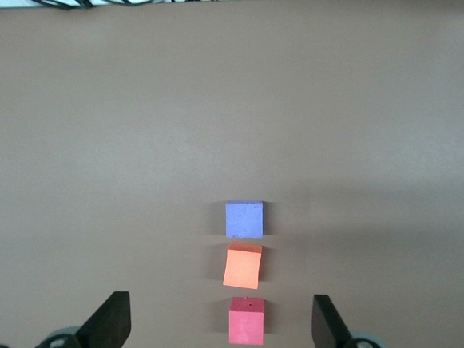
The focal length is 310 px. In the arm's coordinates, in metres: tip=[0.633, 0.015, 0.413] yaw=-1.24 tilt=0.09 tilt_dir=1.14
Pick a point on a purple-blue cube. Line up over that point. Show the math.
Purple-blue cube: at (244, 215)
Going straight down, the gripper lands at: (250, 226)
Gap right in the picture ≈ -0.008 m
Gap up in the picture ≈ 0.020 m
Picture right, in the arm's axes = (cos(yaw), sin(yaw)) = (cos(-1.24), sin(-1.24)) = (0.325, -0.946)
Picture up, in the arm's axes = (-sin(yaw), cos(yaw)) = (0.946, 0.325)
Move = gap right × picture right + gap up × picture up = -0.008 × (0.325, -0.946) + 0.020 × (0.946, 0.325) = (0.016, 0.014) m
New position = tip + move = (0.633, 0.015) + (0.016, 0.014) = (0.649, 0.029) m
Distance to move = √(0.016² + 0.014²) = 0.021 m
Lined up already (within 0.02 m)? 0.021 ≥ 0.02, so no
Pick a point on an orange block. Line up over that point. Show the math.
Orange block: at (243, 255)
Going straight down, the gripper lands at: (250, 226)
Gap right in the picture ≈ -0.013 m
Gap up in the picture ≈ -0.050 m
Picture right, in the arm's axes = (cos(yaw), sin(yaw)) = (cos(-1.24), sin(-1.24)) = (0.325, -0.946)
Picture up, in the arm's axes = (-sin(yaw), cos(yaw)) = (0.946, 0.325)
Move = gap right × picture right + gap up × picture up = -0.013 × (0.325, -0.946) + (-0.050) × (0.946, 0.325) = (-0.052, -0.004) m
New position = tip + move = (0.633, 0.015) + (-0.052, -0.004) = (0.581, 0.011) m
Distance to move = √((-0.052)² + (-0.004)²) = 0.052 m
Lined up already (within 0.02 m)? 0.052 ≥ 0.02, so no
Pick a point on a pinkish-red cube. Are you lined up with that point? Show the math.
Pinkish-red cube: at (247, 310)
Going straight down, the gripper lands at: (250, 226)
Gap right in the picture ≈ -0.009 m
Gap up in the picture ≈ -0.149 m
Picture right, in the arm's axes = (cos(yaw), sin(yaw)) = (cos(-1.24), sin(-1.24)) = (0.325, -0.946)
Picture up, in the arm's axes = (-sin(yaw), cos(yaw)) = (0.946, 0.325)
Move = gap right × picture right + gap up × picture up = -0.009 × (0.325, -0.946) + (-0.149) × (0.946, 0.325) = (-0.144, -0.040) m
New position = tip + move = (0.633, 0.015) + (-0.144, -0.040) = (0.489, -0.025) m
Distance to move = √((-0.144)² + (-0.040)²) = 0.149 m
Lined up (within 0.02 m)? 0.149 ≥ 0.02, so no
